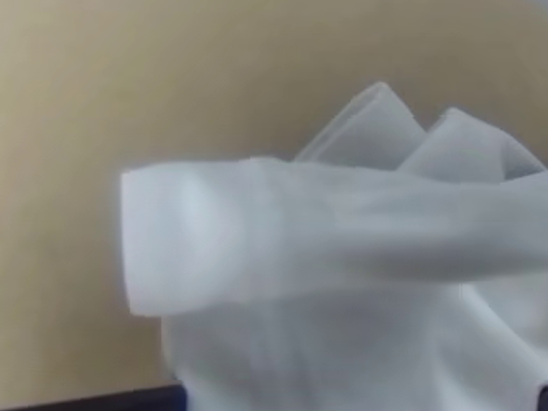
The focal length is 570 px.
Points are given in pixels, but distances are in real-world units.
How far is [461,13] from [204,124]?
0.166 m

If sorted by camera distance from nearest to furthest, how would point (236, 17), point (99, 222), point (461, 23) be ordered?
1. point (99, 222)
2. point (236, 17)
3. point (461, 23)

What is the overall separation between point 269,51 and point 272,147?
0.041 metres

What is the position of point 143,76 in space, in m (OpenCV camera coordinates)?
(-0.042, -0.041, 0.173)

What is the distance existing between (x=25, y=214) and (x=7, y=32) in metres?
0.063

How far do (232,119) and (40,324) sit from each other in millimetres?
87

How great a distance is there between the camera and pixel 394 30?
236 millimetres

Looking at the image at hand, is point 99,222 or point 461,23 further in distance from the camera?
point 461,23

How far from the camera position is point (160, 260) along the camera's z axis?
0.144 m

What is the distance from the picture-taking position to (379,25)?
0.233 m

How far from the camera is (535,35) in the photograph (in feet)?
0.979

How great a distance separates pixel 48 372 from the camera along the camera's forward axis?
12.5 centimetres

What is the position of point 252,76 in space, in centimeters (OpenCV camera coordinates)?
(-0.8, -4.4, 19.1)

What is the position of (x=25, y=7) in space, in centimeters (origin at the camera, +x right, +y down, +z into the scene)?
(-8.3, -6.5, 16.6)

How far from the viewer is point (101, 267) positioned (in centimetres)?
14.2

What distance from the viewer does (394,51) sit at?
230 millimetres

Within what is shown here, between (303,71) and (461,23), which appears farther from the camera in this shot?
(461,23)

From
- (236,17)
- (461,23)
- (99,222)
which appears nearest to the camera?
(99,222)

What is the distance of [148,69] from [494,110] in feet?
0.509

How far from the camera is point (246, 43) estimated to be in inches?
7.72

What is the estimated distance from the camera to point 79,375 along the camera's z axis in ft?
0.420

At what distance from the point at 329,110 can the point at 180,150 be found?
5.9 cm
